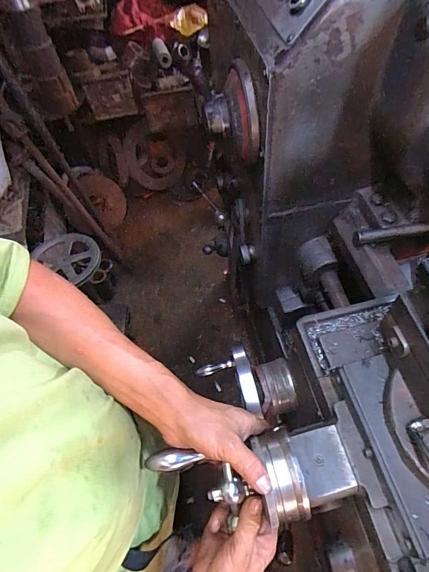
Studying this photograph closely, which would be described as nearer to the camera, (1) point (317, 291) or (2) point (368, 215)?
(2) point (368, 215)

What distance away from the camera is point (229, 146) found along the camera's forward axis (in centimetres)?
61.2

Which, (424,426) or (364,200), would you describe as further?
(364,200)

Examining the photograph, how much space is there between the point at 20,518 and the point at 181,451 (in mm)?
163

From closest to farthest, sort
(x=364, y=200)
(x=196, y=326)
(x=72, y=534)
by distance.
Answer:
(x=72, y=534) < (x=364, y=200) < (x=196, y=326)

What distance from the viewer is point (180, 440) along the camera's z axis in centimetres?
35.6

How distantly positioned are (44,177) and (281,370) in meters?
1.301

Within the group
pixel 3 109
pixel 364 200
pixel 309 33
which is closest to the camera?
pixel 309 33

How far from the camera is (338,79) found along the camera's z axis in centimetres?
46.8

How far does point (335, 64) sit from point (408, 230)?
291 mm

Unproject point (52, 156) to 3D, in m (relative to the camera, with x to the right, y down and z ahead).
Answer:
(-0.618, -0.497, 1.423)

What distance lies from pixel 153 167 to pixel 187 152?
26.7 centimetres

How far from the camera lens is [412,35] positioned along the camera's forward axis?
1.345 ft

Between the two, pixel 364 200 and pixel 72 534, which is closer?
pixel 72 534

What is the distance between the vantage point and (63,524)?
0.862 ft

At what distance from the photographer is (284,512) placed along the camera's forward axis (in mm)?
351

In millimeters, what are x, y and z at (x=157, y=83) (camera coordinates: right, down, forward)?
(-216, -794, 1428)

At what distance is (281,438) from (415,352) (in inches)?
6.73

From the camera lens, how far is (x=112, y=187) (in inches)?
70.13

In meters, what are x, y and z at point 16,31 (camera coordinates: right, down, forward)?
(-0.631, -0.816, 1.212)

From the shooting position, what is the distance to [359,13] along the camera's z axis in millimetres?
407

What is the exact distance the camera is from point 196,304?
63.58 inches

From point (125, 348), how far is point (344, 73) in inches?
17.55
